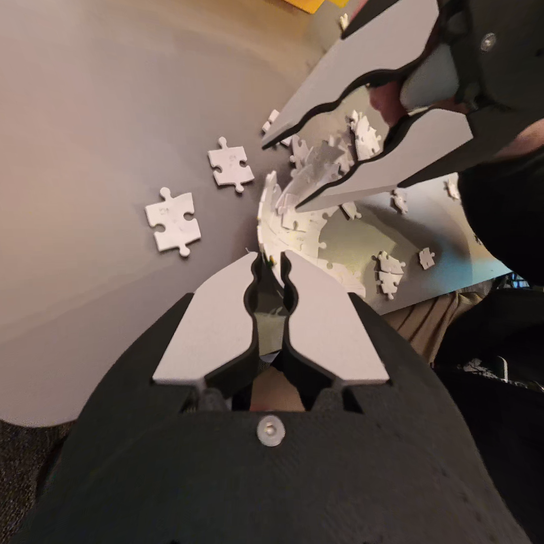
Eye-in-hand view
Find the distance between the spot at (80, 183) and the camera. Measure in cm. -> 11 centimetres
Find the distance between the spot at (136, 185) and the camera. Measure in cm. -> 13 centimetres
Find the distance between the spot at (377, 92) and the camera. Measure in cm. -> 17 centimetres
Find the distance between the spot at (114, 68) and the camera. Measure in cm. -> 13 centimetres
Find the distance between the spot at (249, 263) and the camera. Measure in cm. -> 11 centimetres
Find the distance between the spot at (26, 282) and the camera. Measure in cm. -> 10 centimetres
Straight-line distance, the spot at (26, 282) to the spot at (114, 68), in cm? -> 13 centimetres
